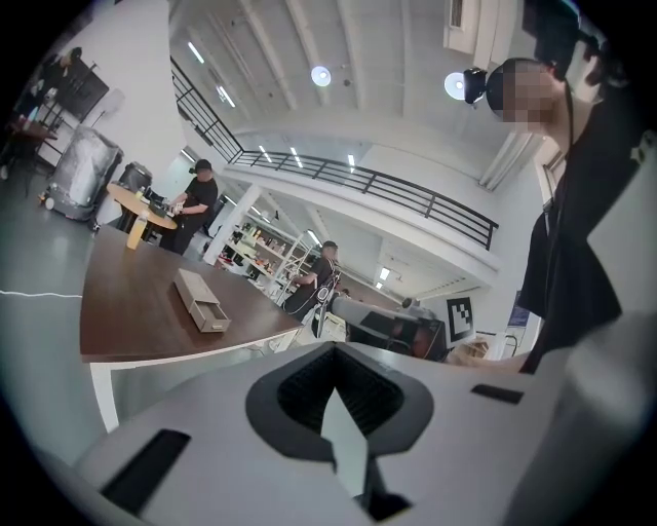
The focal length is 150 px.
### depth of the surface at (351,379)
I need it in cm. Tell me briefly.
The depth of the surface at (351,379) is 8.3 centimetres.

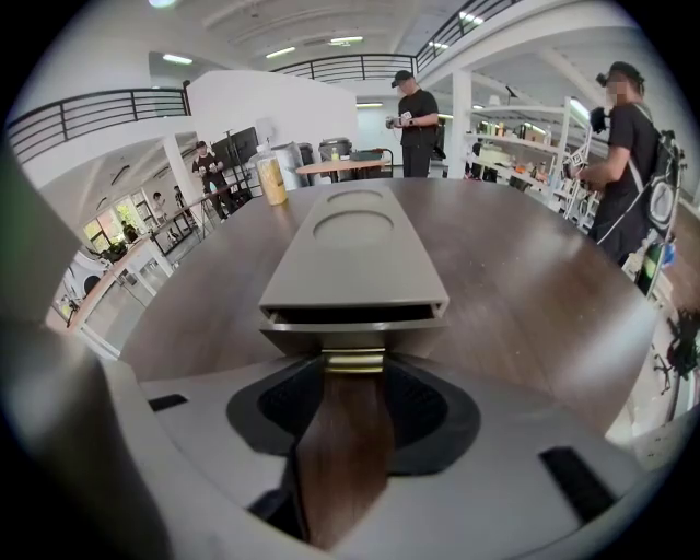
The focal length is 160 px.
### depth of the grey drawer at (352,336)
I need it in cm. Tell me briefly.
The depth of the grey drawer at (352,336) is 9.8 centimetres.

